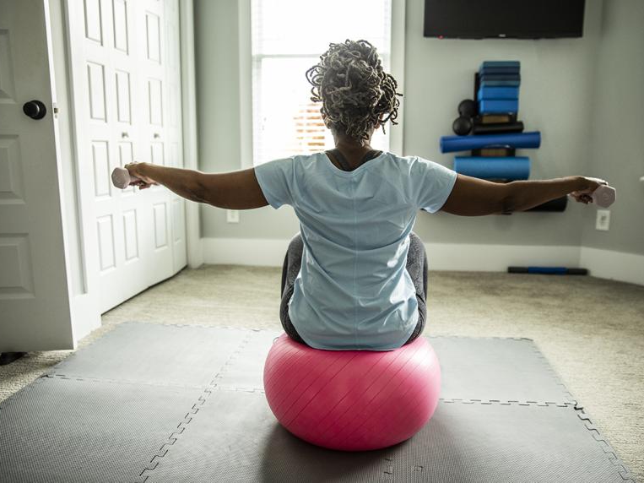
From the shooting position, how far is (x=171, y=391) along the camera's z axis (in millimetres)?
1854

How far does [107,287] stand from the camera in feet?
9.01

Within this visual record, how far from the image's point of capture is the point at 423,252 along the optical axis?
5.71 ft

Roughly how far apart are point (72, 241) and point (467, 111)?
2583mm

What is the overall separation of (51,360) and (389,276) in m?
1.53

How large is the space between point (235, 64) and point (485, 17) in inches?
69.9

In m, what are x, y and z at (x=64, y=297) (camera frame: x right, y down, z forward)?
(-1.04, 0.23, 2.10)

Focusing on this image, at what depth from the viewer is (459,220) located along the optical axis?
3744 mm

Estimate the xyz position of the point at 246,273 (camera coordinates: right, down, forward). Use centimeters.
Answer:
(-54, 23, 365)

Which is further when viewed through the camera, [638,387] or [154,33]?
[154,33]

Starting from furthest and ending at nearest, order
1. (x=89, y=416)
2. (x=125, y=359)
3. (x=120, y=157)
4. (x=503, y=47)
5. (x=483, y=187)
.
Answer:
(x=503, y=47) → (x=120, y=157) → (x=125, y=359) → (x=89, y=416) → (x=483, y=187)

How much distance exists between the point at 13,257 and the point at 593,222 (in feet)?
11.6

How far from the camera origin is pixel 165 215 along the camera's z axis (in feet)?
11.3

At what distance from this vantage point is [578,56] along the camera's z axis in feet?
11.5

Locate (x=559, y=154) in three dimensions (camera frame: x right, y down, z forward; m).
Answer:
(1.70, -0.62, 3.61)

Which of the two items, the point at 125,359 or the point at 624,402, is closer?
the point at 624,402

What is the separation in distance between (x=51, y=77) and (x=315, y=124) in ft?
6.43

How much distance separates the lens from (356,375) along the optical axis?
4.51 ft

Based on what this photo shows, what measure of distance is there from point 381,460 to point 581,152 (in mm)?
3022

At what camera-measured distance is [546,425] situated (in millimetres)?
1609

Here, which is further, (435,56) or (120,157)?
(435,56)

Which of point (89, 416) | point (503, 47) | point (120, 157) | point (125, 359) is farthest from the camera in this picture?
point (503, 47)

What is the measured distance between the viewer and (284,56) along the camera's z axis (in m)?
3.63
